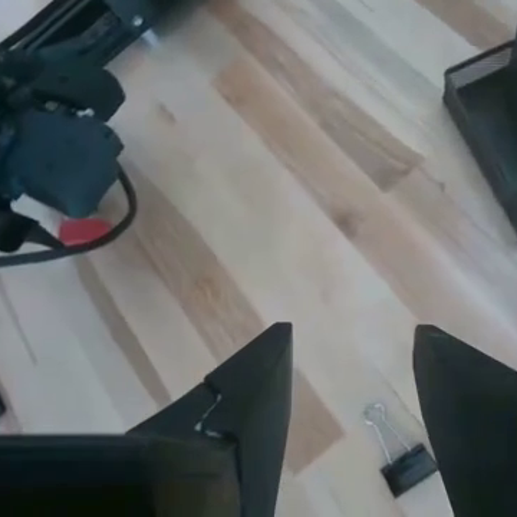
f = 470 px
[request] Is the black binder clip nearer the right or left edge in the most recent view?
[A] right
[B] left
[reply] [A]
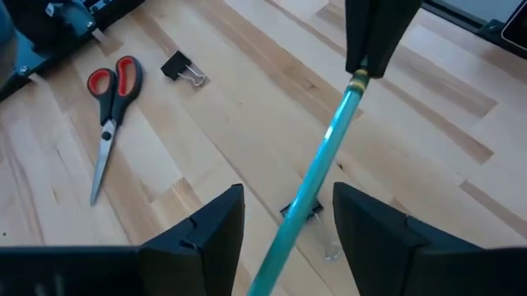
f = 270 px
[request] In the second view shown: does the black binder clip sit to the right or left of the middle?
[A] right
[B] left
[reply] [B]
